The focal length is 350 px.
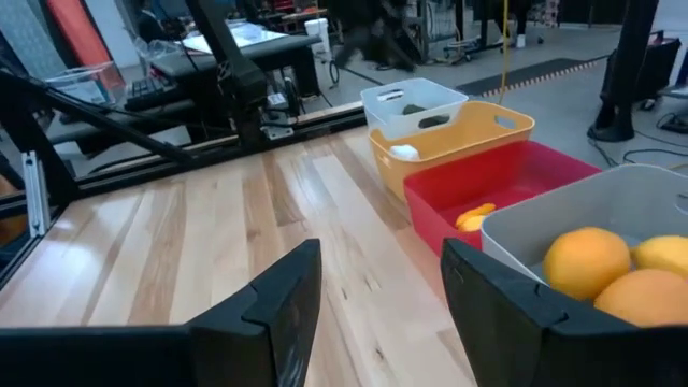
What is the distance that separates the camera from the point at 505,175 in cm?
45.4

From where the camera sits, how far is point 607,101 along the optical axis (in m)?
2.367

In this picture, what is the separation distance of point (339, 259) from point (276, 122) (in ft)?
1.471

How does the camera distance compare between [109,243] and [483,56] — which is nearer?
[109,243]

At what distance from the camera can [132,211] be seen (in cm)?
58.7

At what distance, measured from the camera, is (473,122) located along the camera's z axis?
0.563m

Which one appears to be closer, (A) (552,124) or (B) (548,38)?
(A) (552,124)

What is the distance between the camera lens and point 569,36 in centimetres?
503.6

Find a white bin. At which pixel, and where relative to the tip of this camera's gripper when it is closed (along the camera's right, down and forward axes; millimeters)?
[414, 101], offset (126, -214, 617)

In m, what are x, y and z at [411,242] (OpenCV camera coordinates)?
(0.073, 0.055, 0.408)

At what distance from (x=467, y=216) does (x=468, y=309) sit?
1.039ft

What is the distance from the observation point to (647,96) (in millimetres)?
2613

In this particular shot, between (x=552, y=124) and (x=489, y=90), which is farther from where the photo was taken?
(x=489, y=90)

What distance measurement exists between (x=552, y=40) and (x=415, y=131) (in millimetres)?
5702

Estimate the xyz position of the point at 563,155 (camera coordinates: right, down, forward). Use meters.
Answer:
(0.245, -0.046, 0.395)

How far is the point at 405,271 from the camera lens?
0.369 metres

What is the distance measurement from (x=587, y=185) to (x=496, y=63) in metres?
4.678

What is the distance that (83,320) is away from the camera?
37.6cm
